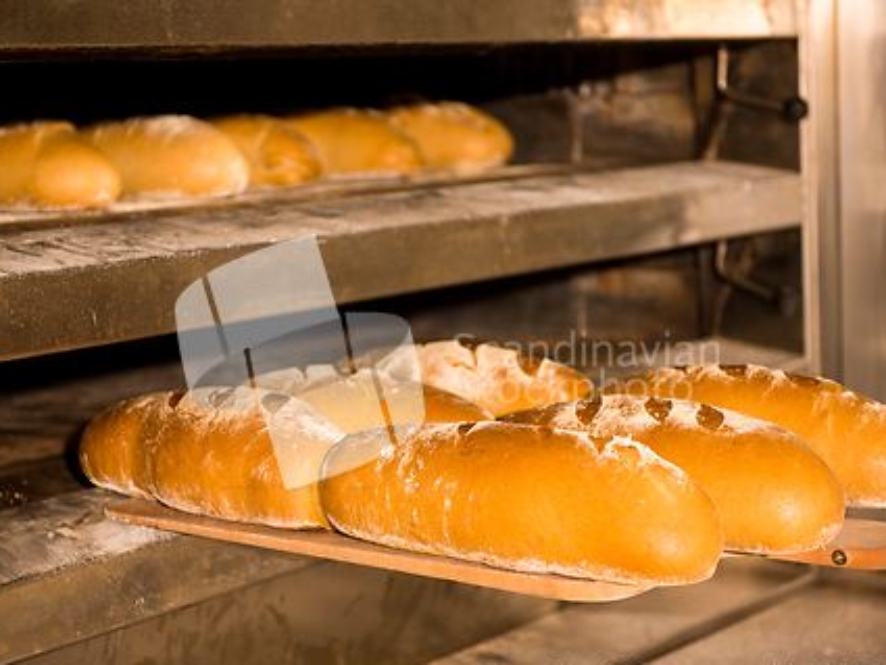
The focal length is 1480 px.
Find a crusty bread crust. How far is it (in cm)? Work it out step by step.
Pixel: (722, 461)
Edge pixels: (509, 415), (843, 515)
Apparent size = √((843 - 509)² + (515 - 415)²) = 349 px
Physical size ≈ 25.2 cm
Depth = focal length · physical size / apparent size = 1480 · 25.2 / 349 = 106.9 cm
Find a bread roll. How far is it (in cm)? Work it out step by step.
Pixel: (524, 501)
Edge pixels: (324, 472), (720, 530)
Apparent size = √((720 - 324)² + (530 - 472)²) = 400 px
Physical size ≈ 28.2 cm
Depth = focal length · physical size / apparent size = 1480 · 28.2 / 400 = 104.3 cm
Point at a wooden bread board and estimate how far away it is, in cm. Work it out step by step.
Pixel: (372, 555)
Edge pixels: (105, 509), (647, 588)
Apparent size = √((647 - 105)² + (588 - 509)²) = 548 px
Physical size ≈ 41.0 cm
Depth = focal length · physical size / apparent size = 1480 · 41.0 / 548 = 110.7 cm
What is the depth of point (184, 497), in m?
1.22
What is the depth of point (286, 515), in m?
1.16
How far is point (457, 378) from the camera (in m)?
1.40
